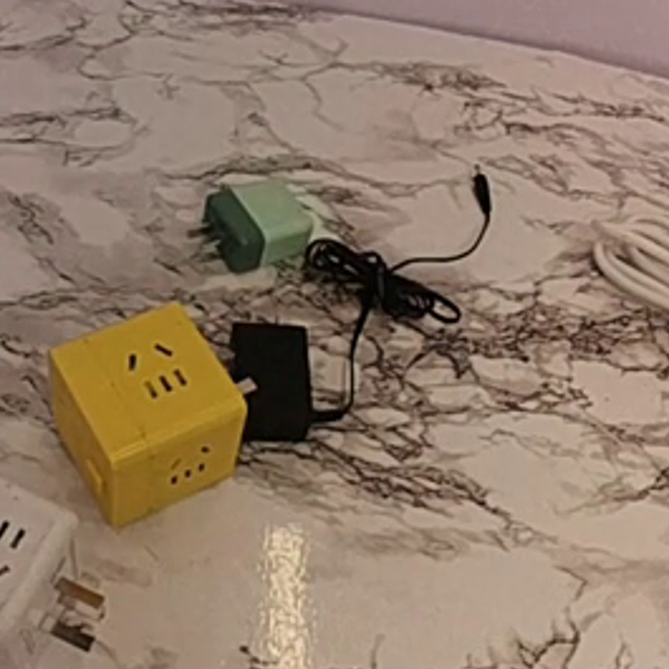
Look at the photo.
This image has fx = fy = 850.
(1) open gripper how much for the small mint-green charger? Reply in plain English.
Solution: I'd estimate 4.9 cm.
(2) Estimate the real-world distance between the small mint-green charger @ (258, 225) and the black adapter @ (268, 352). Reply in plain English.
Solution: Roughly 7.6 cm in a straight line.
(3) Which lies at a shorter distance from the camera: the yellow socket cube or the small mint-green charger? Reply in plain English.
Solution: The yellow socket cube is closer to the camera.
